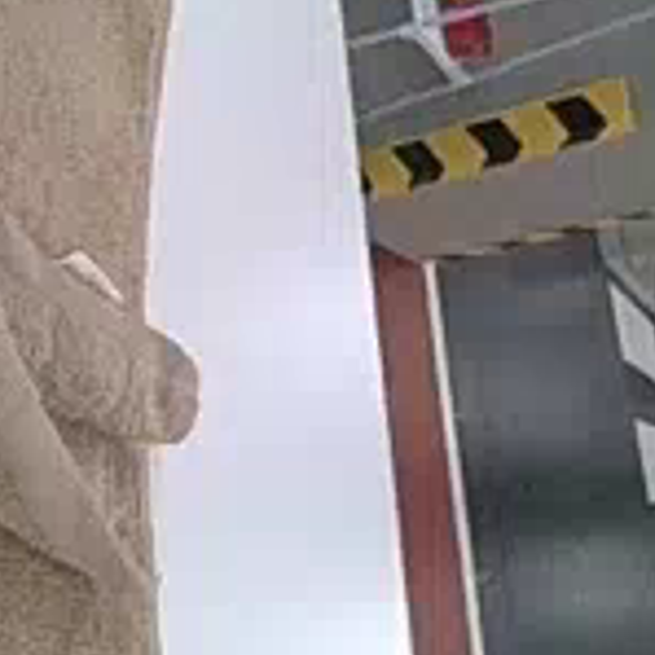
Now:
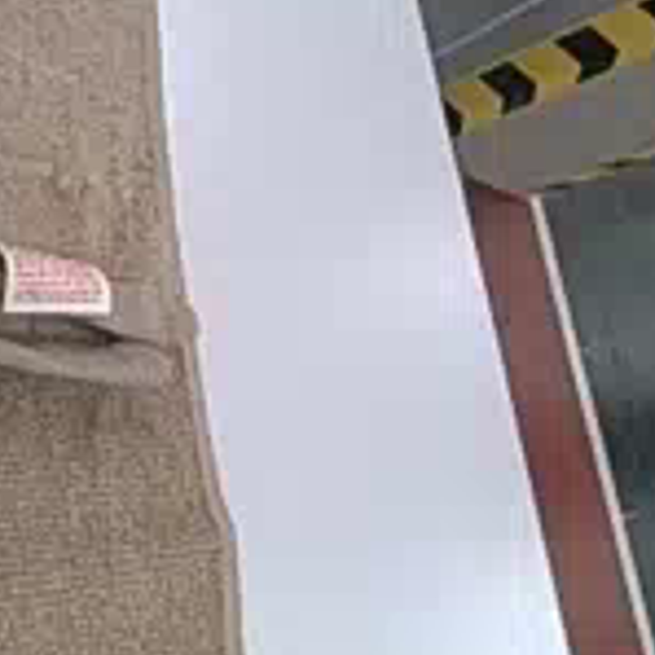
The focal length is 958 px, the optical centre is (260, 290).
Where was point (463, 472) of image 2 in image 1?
[360, 628]
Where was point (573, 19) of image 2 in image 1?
[486, 109]
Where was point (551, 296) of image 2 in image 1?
[433, 359]
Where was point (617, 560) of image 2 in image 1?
[465, 619]
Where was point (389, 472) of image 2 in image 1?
[300, 637]
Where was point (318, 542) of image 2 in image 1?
out of view
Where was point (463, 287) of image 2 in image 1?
[376, 451]
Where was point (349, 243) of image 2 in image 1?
[287, 423]
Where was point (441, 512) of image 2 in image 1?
out of view
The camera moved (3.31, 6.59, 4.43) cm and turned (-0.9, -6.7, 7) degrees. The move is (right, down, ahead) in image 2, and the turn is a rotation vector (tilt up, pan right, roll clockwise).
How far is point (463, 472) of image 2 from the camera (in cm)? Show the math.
Same point in image 1: (360, 628)
Lens distortion: small
Corrected for the turn = (360, 628) rotated by (0.9, 6.7, -7) degrees = (515, 597)
Shift in y = 597 - 472 = 125 px
Pixels from centre = 597 - 290 = 307 px
Depth = (focal length · move down - pixels from centre · move ahead) / shift = (958 · 6.59 - 307 · 4.43) / 125 = (6313.22 - 1360.01) / 125 = 4953.21 / 125 = 39.6 cm
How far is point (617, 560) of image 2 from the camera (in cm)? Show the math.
Same point in image 1: (465, 619)
Lens distortion: small
Corrected for the turn = (465, 619) rotated by (0.9, 6.7, -7) degrees = (624, 578)
Shift in y = 578 - 560 = 18 px
Pixels from centre = 578 - 290 = 288 px
Depth = (focal length · move down - pixels from centre · move ahead) / shift = (958 · 6.59 - 288 · 4.43) / 18 = (6313.22 - 1275.84) / 18 = 5037.38 / 18 = 279.9 cm
